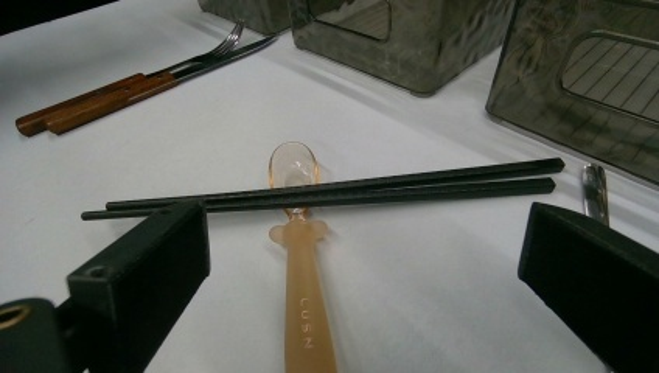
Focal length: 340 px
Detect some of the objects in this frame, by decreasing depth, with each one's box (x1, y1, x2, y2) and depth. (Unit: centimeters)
1. knife with wooden handle: [16, 36, 277, 137], 24.8 cm
2. transparent gray plastic bin: [289, 0, 513, 96], 21.2 cm
3. black chopstick: [106, 159, 564, 211], 17.4 cm
4. silver metal utensil: [581, 163, 609, 225], 16.9 cm
5. black chopstick: [82, 177, 555, 221], 16.8 cm
6. transparent gray plastic bin: [486, 0, 659, 186], 16.5 cm
7. beige baby spoon: [269, 141, 337, 373], 11.6 cm

